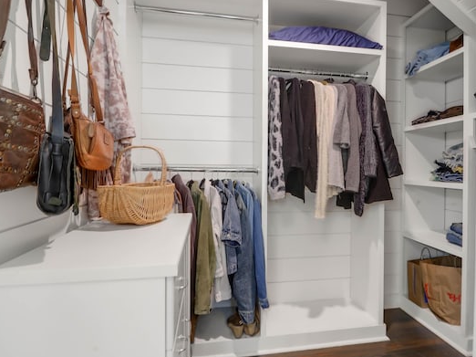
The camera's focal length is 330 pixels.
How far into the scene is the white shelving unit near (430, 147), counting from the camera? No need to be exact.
241 cm
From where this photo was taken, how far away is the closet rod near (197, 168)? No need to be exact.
206 cm
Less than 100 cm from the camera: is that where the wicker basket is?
no
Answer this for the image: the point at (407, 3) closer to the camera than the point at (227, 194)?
no
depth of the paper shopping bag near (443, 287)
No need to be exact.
207 cm
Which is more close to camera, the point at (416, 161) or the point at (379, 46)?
the point at (379, 46)
